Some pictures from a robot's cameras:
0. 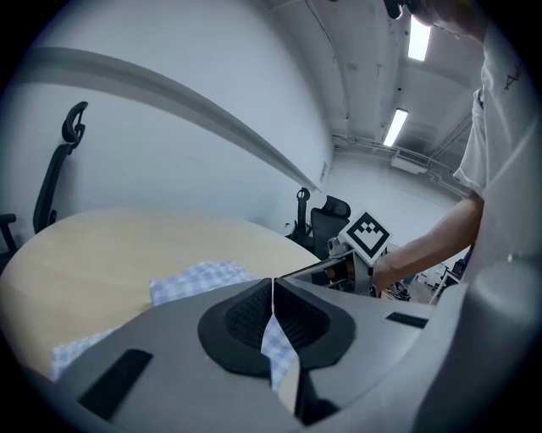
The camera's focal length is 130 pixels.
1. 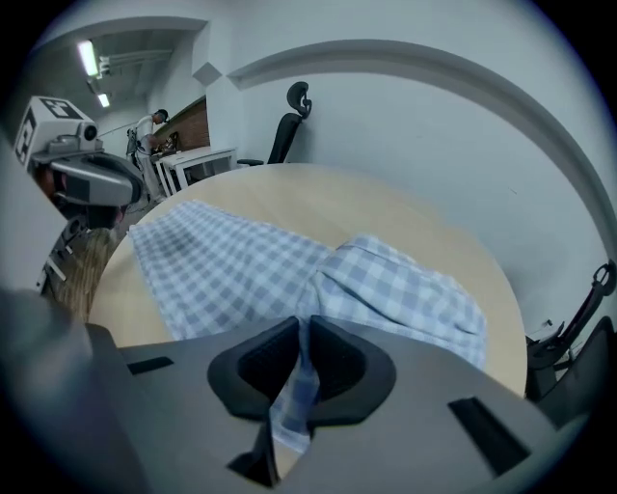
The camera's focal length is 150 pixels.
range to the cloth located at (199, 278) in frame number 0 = 0.24 metres
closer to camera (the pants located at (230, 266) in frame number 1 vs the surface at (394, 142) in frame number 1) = The pants located at (230, 266) in frame number 1
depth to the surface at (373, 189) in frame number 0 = 3.25 metres
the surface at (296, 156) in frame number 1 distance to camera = 1.10 metres
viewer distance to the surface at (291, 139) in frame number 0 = 1.64 metres
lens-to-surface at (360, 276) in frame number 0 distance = 0.14 metres
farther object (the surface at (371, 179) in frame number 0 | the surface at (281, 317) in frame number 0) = The surface at (371, 179) in frame number 0
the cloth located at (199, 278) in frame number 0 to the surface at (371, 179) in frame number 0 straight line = 4.58 metres
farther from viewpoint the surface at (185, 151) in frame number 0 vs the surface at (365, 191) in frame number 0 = The surface at (365, 191) in frame number 0
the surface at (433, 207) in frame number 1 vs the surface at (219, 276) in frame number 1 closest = The surface at (219, 276) in frame number 1
